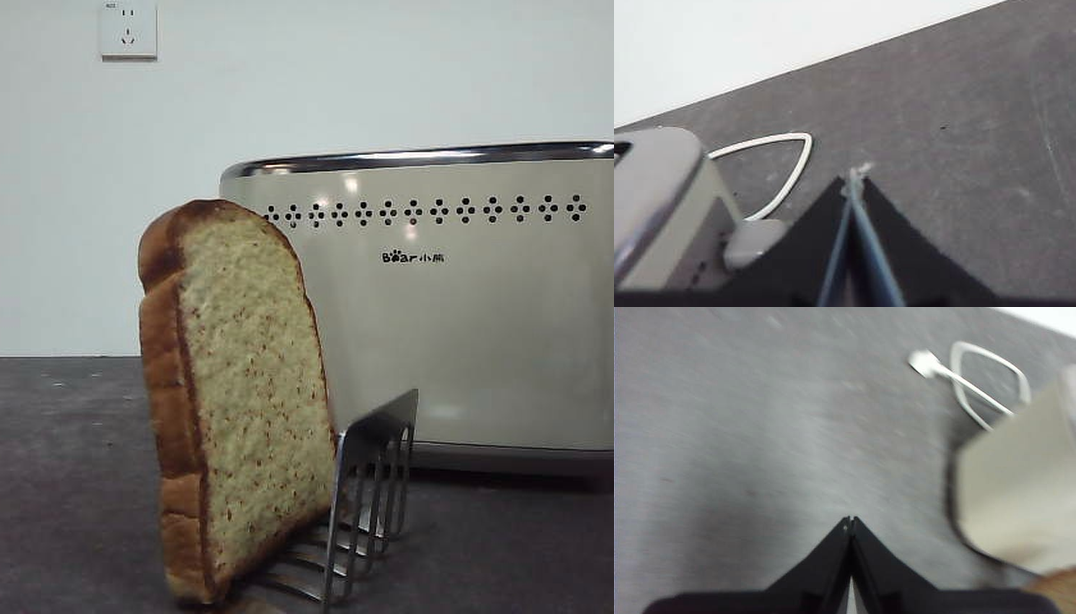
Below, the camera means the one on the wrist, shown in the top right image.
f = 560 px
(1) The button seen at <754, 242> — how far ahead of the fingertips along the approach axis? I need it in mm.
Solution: Approx. 114mm
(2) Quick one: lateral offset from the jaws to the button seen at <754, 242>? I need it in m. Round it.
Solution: Left 0.05m
